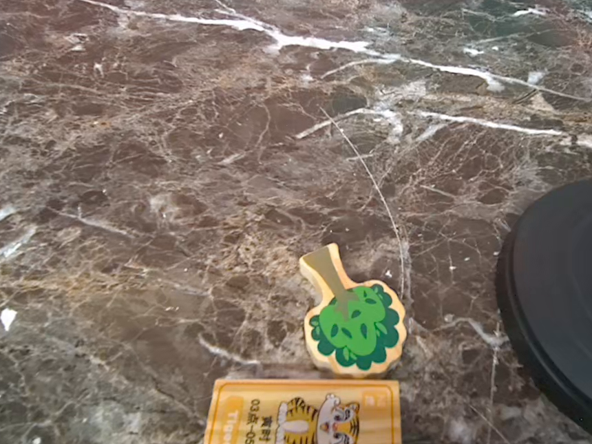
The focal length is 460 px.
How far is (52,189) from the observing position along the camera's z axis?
232 mm

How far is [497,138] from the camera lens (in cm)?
23.8

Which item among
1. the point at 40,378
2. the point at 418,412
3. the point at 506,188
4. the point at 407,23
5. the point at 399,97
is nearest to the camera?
the point at 418,412

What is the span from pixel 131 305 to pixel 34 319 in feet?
0.11

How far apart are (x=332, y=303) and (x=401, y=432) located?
5.3cm

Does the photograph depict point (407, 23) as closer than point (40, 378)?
No

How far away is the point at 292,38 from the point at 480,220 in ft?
0.54

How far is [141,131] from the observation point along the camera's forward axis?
252 millimetres

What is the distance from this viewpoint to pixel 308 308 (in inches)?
7.44

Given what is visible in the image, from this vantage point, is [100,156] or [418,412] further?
[100,156]

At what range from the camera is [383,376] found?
16.7 centimetres

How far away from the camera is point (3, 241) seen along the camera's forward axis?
21.7 centimetres

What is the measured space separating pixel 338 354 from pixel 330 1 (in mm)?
241

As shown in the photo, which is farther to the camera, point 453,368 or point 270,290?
point 270,290

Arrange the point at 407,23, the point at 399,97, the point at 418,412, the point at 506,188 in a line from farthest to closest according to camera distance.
the point at 407,23 → the point at 399,97 → the point at 506,188 → the point at 418,412

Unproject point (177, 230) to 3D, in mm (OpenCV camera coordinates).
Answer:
(-48, 4, 214)

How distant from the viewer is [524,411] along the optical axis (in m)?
0.16

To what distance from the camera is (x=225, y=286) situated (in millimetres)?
197

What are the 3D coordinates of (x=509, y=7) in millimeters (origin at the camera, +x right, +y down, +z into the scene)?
(158, -148, 314)

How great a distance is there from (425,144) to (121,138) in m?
0.15

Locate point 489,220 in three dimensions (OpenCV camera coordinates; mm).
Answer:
(93, 0, 207)

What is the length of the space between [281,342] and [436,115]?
0.480 ft

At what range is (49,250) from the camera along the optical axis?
0.21 m
